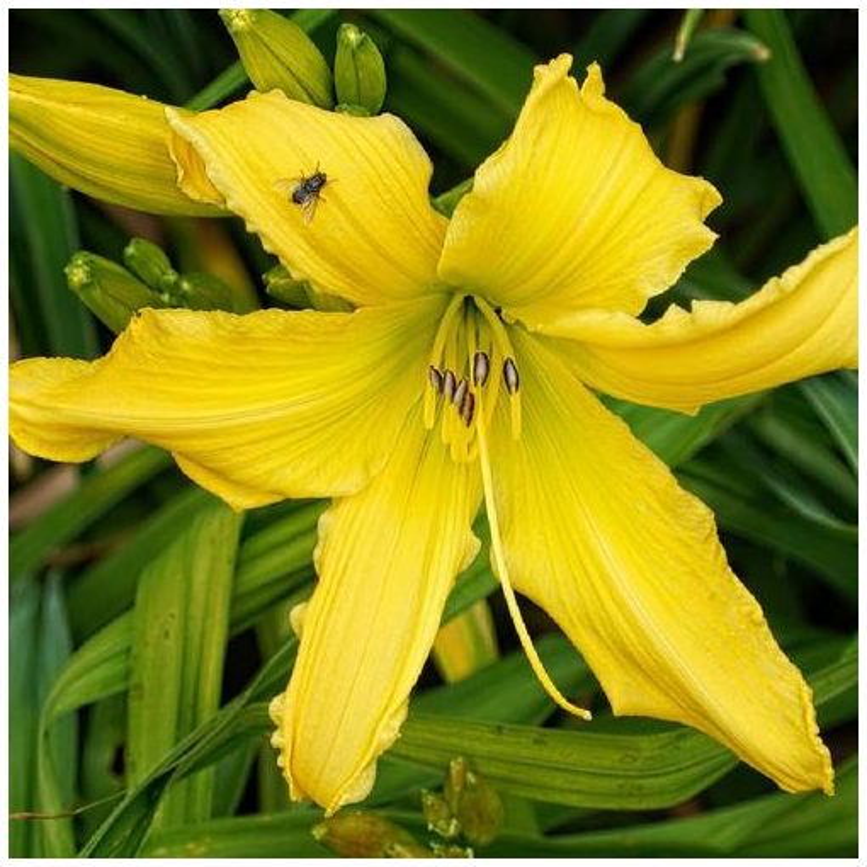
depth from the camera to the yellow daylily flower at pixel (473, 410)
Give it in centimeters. 39.9 centimetres.
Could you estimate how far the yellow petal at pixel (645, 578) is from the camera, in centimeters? 38.6 centimetres.
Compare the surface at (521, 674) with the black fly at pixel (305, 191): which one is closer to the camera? The black fly at pixel (305, 191).
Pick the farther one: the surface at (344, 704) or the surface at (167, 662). The surface at (167, 662).
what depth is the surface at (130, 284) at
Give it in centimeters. 39.9 centimetres.
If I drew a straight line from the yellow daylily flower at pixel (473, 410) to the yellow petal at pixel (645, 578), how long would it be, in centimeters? 4.2 centimetres.
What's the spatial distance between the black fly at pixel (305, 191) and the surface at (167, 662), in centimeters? 12.5 centimetres.
